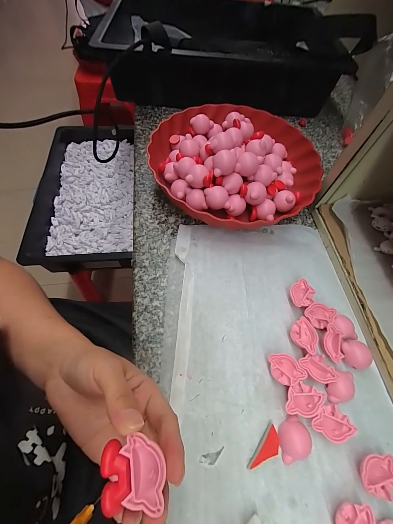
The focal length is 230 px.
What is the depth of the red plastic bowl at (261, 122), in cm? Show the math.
Opposite edges: (148, 167), (322, 167)
Physical size ~ 25.4 cm
Size in the image = 322 - 148 = 174 px
Distance from the camera = focal length * physical size / size in the image = 230 * 25.4 / 174 = 33.6 cm
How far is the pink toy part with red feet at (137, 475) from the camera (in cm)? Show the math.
Opposite edges: (135, 432), (135, 511)
Physical size ~ 4.3 cm
Size in the image = 511 - 432 = 79 px
Distance from the camera = focal length * physical size / size in the image = 230 * 4.3 / 79 = 12.5 cm
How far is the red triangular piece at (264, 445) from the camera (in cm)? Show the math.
Opposite edges: (272, 423), (248, 469)
Physical size ~ 4.5 cm
Size in the image = sqrt((272 - 248)**2 + (469 - 423)**2) = 52 px
Distance from the camera = focal length * physical size / size in the image = 230 * 4.5 / 52 = 19.9 cm
